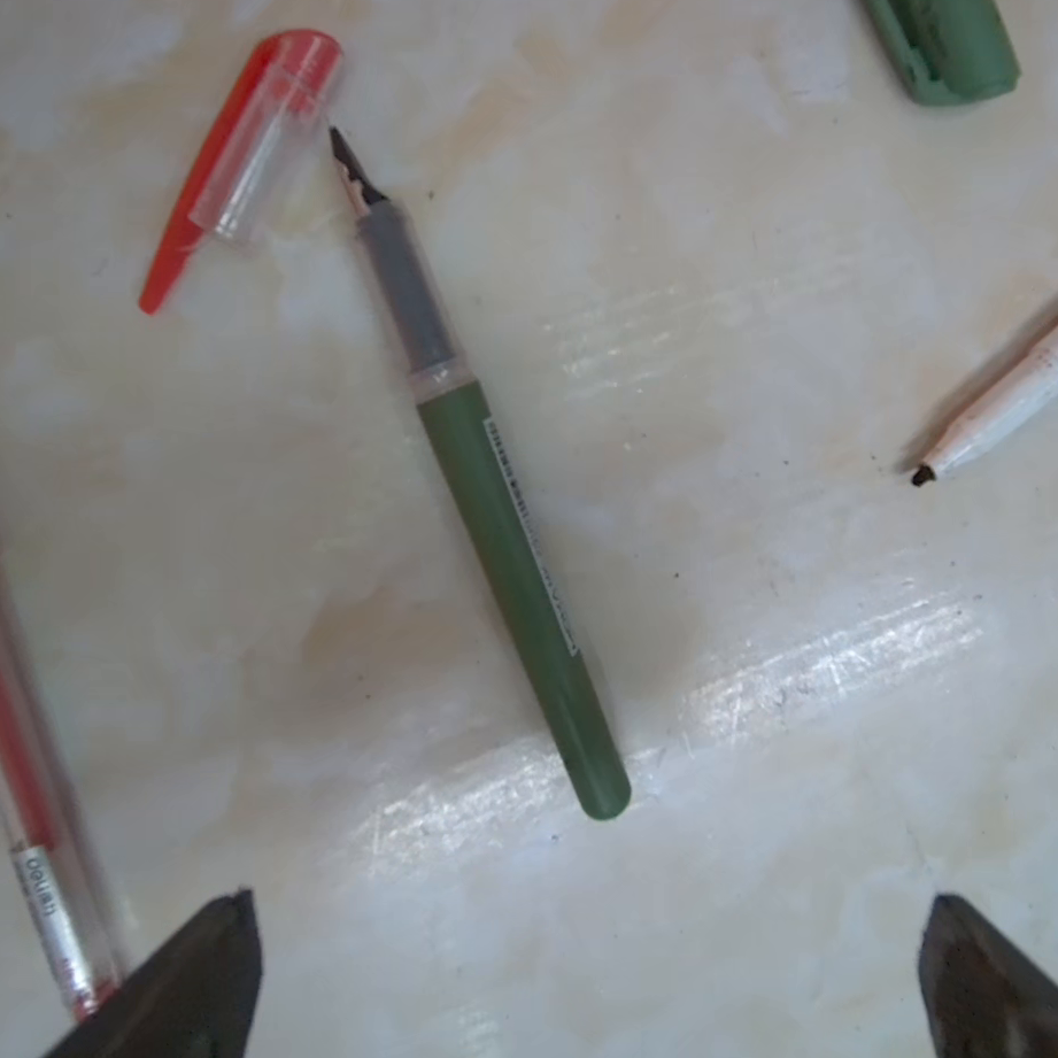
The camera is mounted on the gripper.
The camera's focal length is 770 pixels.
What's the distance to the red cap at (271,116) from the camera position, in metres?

0.131 m

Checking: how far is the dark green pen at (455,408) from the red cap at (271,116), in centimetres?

5.6 cm

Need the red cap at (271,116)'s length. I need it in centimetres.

4.8 cm

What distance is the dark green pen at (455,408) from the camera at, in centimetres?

13.3 cm

